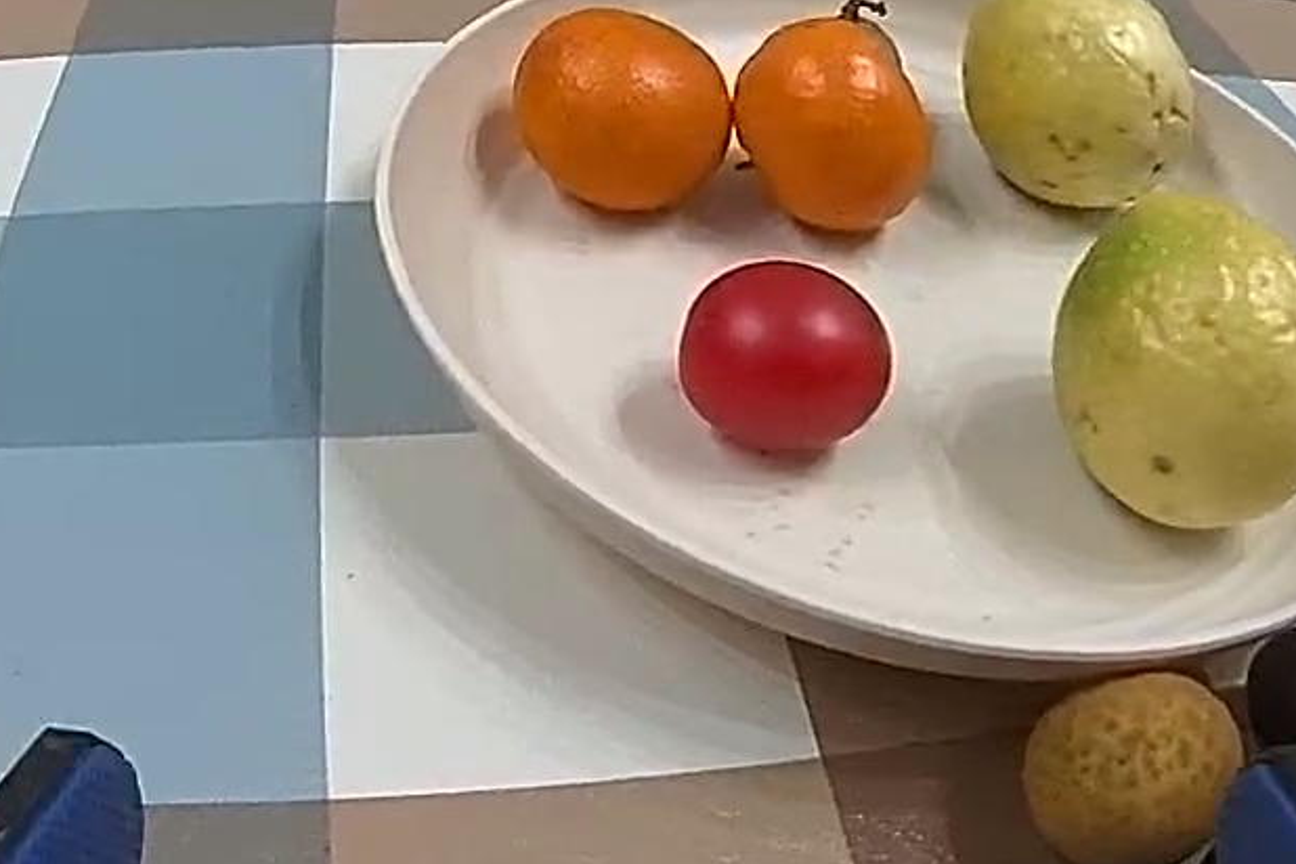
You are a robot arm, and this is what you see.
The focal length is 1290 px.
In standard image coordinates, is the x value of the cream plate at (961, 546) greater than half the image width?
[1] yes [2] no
[1] yes
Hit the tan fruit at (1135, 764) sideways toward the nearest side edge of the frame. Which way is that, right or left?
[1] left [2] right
[2] right
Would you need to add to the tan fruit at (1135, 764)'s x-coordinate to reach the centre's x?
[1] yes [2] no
[2] no
